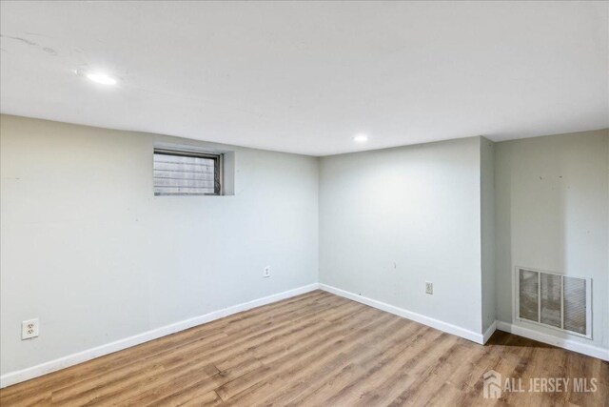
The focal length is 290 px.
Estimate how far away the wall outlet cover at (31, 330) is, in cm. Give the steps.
Edges: (30, 319), (30, 339)
Real span ≈ 14.8 cm
Span in pixels = 339 - 319 = 20 px
Depth = focal length * real span / span in pixels = 290 * 14.8 / 20 = 214.6 cm
